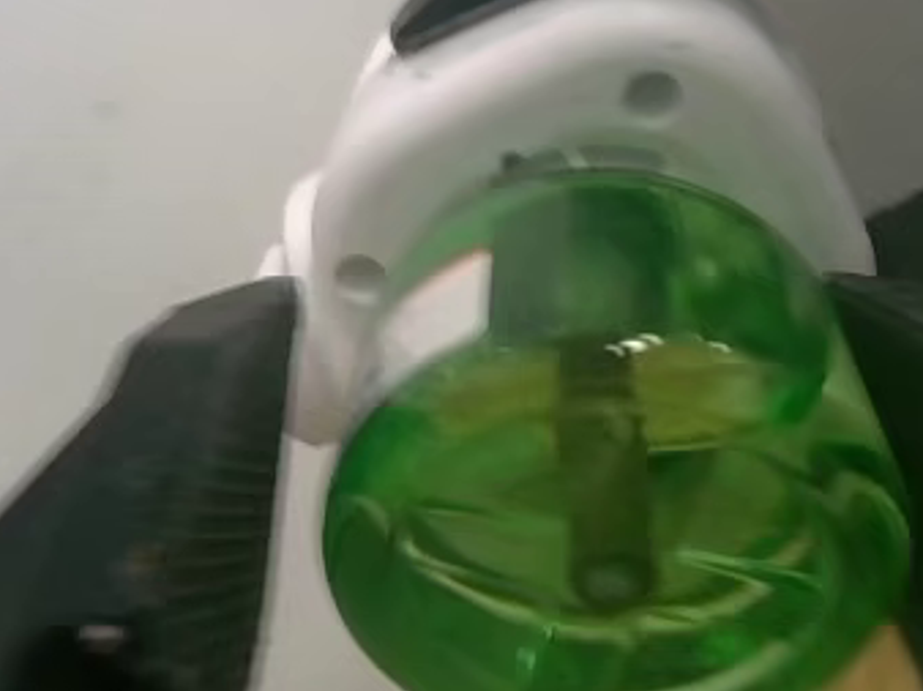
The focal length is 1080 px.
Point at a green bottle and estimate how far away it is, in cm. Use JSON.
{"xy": [621, 512], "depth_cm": 8.0}
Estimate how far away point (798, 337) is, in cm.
8.0
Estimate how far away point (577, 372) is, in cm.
7.6
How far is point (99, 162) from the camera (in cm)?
26.6
